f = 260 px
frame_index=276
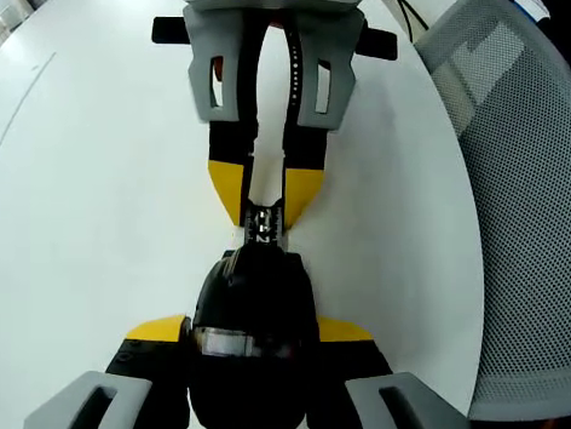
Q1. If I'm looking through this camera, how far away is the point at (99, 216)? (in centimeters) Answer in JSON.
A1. {"answer_cm": 17}

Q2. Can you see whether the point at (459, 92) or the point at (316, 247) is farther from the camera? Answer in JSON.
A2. {"answer": "point at (459, 92)"}

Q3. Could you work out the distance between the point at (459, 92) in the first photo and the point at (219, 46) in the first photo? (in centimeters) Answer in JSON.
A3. {"answer_cm": 29}

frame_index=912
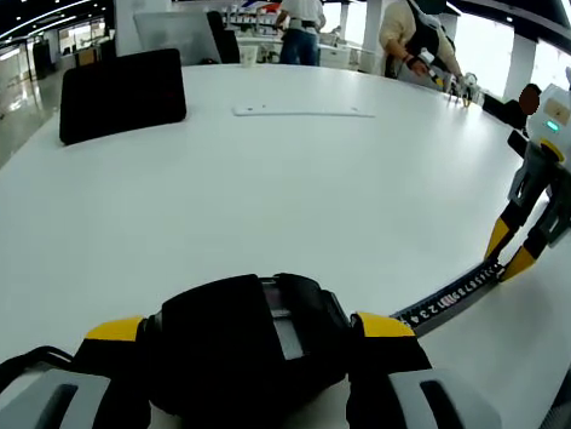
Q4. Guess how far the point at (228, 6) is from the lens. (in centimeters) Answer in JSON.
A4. {"answer_cm": 470}

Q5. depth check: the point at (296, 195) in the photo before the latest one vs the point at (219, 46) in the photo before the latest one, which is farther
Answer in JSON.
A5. {"answer": "point at (296, 195) in the photo before the latest one"}

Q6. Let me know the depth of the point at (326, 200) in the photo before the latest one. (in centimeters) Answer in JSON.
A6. {"answer_cm": 19}

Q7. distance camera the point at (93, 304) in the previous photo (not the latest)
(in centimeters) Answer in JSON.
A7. {"answer_cm": 14}

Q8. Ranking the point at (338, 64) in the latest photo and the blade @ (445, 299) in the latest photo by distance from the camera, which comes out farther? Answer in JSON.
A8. {"answer": "point at (338, 64) in the latest photo"}

